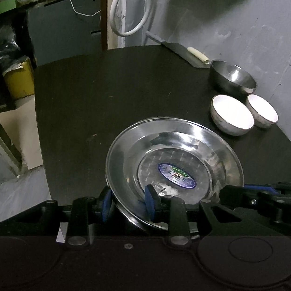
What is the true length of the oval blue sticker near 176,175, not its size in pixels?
0.051 m

